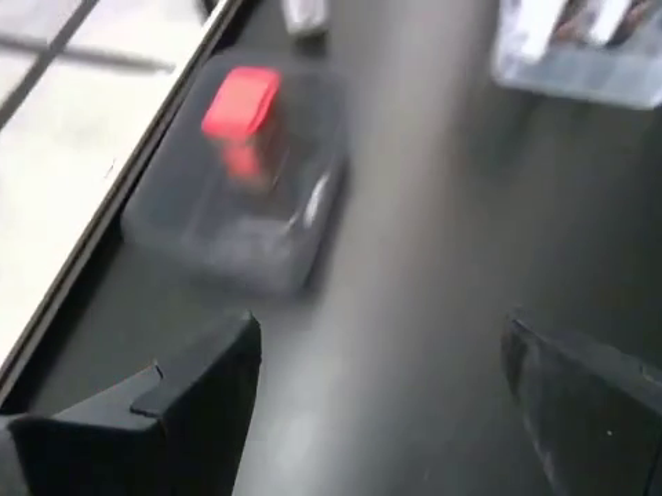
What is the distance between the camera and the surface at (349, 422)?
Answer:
about 33.9 cm
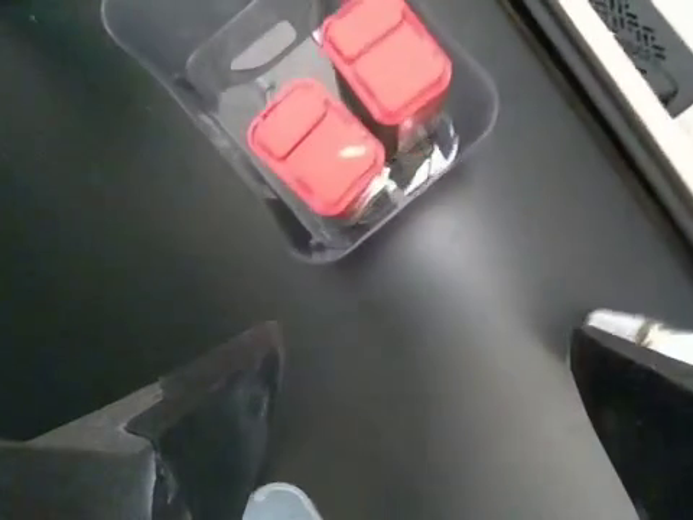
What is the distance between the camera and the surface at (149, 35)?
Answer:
about 36.8 cm
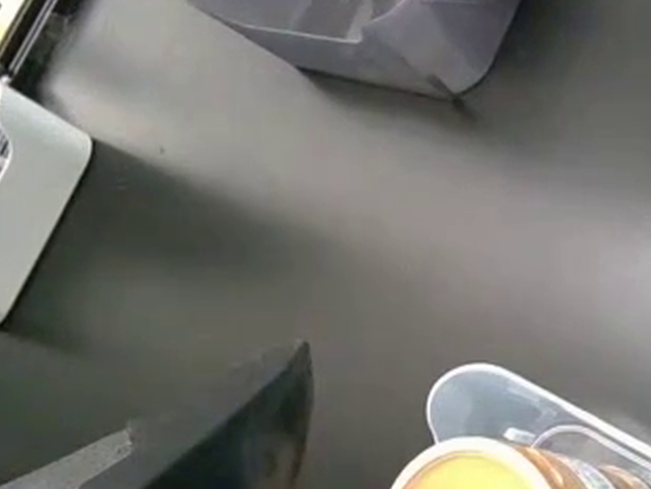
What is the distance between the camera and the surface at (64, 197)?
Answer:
about 62.2 cm
